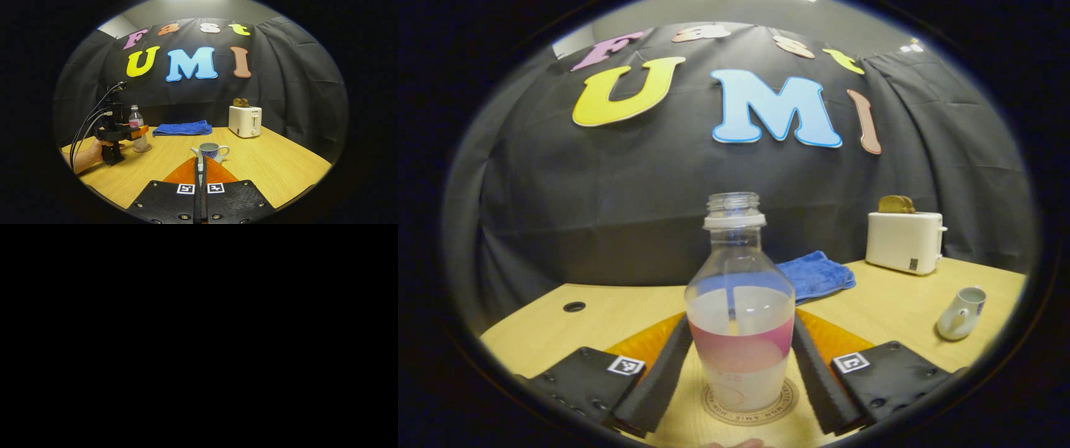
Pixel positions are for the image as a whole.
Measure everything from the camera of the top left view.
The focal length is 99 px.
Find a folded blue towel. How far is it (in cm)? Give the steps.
Position in the image: (183, 127)
Opposite edges: (155, 128), (211, 127)
Size in pixels = sqrt((211 - 155)^2 + (128 - 127)^2) = 56 px
Physical size ≈ 34.7 cm
Depth = focal length * physical size / size in pixels = 99 * 34.7 / 56 = 61.3 cm
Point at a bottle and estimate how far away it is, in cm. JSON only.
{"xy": [135, 123], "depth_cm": 31.8}
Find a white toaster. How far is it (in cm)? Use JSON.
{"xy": [245, 120], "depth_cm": 42.7}
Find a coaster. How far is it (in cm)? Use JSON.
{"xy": [142, 148], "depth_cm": 34.4}
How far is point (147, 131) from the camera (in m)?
0.591
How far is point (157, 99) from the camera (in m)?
0.655
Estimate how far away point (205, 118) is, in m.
0.675
